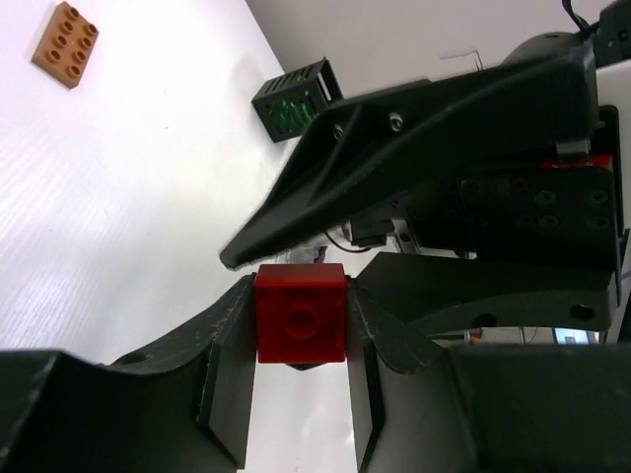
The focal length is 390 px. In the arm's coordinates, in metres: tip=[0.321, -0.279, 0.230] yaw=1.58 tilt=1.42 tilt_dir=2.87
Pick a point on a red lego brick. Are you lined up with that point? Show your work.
Red lego brick: at (301, 298)
Where the gripper would land if it went straight down: (7, 332)
Offset right in the image ~ -0.013 m, after correcting for the viewing angle (in raw pixels, the point is right of the landing spot)
Offset up in the image ~ -0.008 m, after correcting for the viewing angle (in raw pixels, the point is above the landing spot)
Image right, in the arm's axes = (cos(yaw), sin(yaw)) = (cos(1.58), sin(1.58)) = (-0.009, 1.000)
Image up, in the arm's axes = (-sin(yaw), cos(yaw)) = (-1.000, -0.009)
Move = offset right * image right + offset up * image up = -0.013 * (-0.009, 1.000) + (-0.008) * (-1.000, -0.009) = (0.008, -0.013) m
Target = tip + move = (0.321, -0.279) + (0.008, -0.013) = (0.329, -0.292) m
Length of the move = sqrt(0.008**2 + (-0.013)**2) = 0.015 m
Lined up (within 0.02 m)? 0.015 < 0.02, so yes
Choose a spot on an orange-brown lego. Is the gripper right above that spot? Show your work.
Orange-brown lego: at (66, 44)
Where the gripper would land if it went straight down: (7, 332)
Offset right in the image ~ -0.024 m, after correcting for the viewing angle (in raw pixels, the point is right of the landing spot)
Offset up in the image ~ 0.222 m
Image right, in the arm's axes = (cos(yaw), sin(yaw)) = (cos(1.58), sin(1.58)) = (-0.009, 1.000)
Image up, in the arm's axes = (-sin(yaw), cos(yaw)) = (-1.000, -0.009)
Move = offset right * image right + offset up * image up = -0.024 * (-0.009, 1.000) + 0.222 * (-1.000, -0.009) = (-0.222, -0.026) m
Target = tip + move = (0.321, -0.279) + (-0.222, -0.026) = (0.099, -0.305) m
Length of the move = sqrt((-0.222)**2 + (-0.026)**2) = 0.224 m
Lined up (within 0.02 m)? 0.224 >= 0.02, so no
